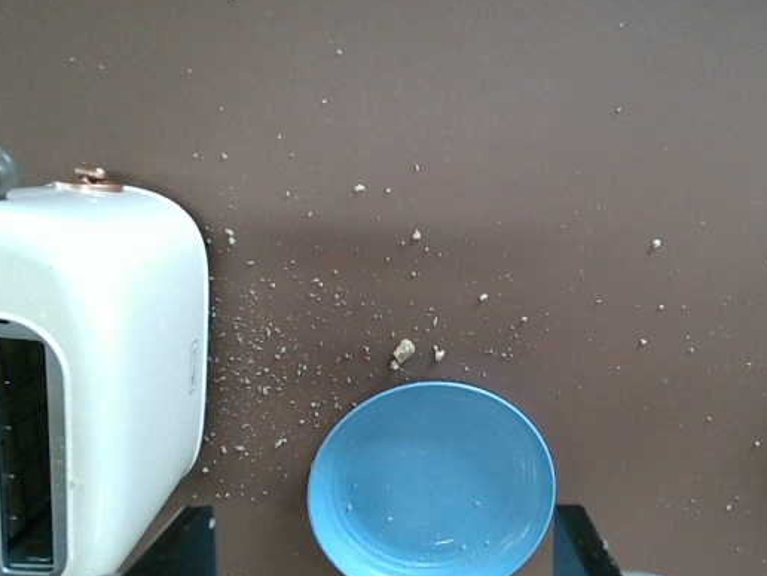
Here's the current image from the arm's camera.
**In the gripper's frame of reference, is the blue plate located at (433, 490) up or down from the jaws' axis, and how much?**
down 12.2 cm

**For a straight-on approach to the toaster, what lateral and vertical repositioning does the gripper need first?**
left 15.7 cm / up 1.3 cm

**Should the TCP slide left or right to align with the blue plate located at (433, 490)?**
right

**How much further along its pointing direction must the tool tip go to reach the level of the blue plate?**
about 30.1 cm

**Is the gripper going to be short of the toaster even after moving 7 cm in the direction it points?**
yes

